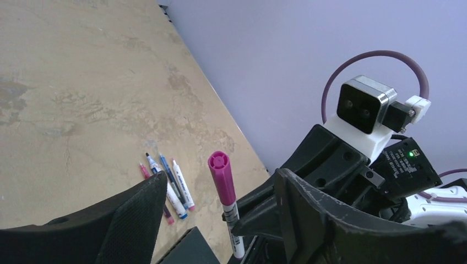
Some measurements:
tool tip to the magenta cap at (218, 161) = 1.6cm
